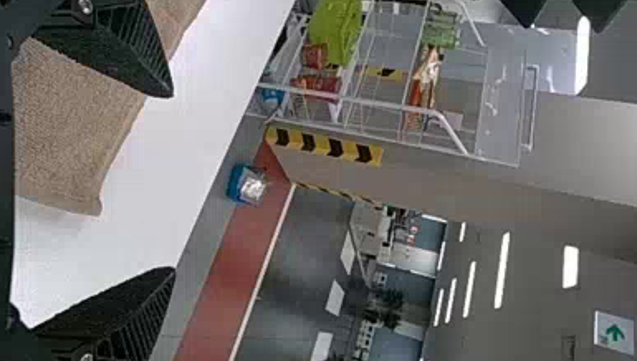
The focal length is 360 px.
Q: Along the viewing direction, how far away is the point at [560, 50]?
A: About 242.5 cm
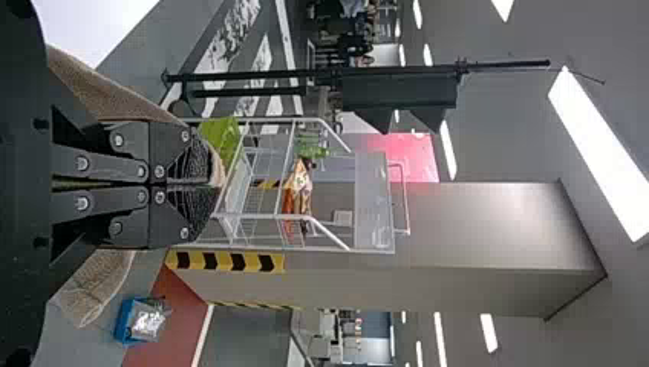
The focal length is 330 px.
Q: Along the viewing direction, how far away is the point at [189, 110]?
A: About 244.5 cm
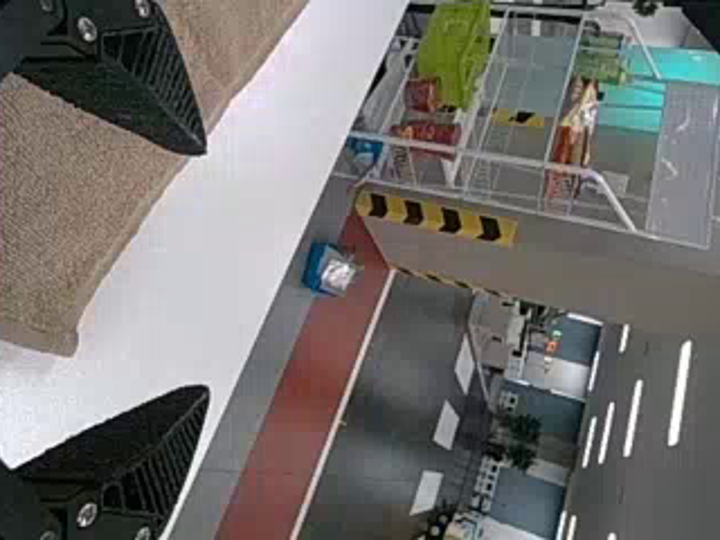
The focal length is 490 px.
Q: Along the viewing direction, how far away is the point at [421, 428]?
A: About 541.7 cm
